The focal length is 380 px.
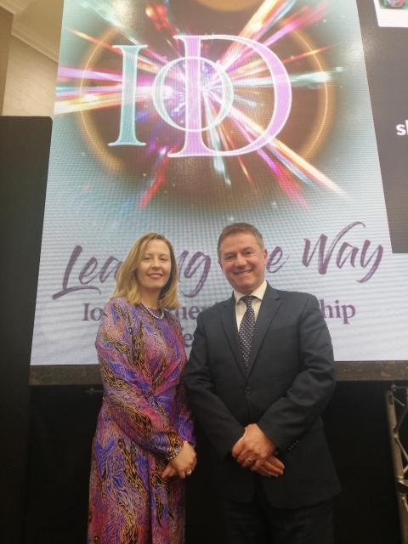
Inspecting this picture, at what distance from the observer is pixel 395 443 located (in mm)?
1892

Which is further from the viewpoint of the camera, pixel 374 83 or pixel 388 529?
pixel 374 83

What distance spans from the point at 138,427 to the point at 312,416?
59 cm

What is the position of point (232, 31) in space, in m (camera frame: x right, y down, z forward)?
(0.18, -1.54, 2.46)

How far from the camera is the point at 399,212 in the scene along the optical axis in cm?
212

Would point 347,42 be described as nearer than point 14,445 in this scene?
No

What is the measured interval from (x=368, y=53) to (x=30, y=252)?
7.83 feet

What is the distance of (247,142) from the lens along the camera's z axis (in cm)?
224

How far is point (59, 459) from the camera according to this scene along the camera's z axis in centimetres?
203

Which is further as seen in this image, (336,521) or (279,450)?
(336,521)

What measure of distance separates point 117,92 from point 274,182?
112cm

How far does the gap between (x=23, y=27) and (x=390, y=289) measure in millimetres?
3600

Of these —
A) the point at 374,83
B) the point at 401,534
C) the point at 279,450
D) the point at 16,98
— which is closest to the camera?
the point at 279,450

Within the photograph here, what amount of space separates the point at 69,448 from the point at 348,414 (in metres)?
1.51

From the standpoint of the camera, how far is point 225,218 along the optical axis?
6.91 feet

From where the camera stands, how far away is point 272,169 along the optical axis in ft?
7.17

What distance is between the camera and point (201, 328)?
158 centimetres

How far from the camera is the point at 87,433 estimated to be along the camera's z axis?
206 centimetres

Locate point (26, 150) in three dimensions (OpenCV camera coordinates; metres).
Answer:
(-1.07, -0.73, 2.31)

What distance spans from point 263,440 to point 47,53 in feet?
12.1

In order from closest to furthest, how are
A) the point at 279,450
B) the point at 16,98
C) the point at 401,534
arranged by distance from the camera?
the point at 279,450
the point at 401,534
the point at 16,98

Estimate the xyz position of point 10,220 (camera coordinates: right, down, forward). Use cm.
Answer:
(-111, -29, 220)

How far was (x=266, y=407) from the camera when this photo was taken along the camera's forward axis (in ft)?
4.51
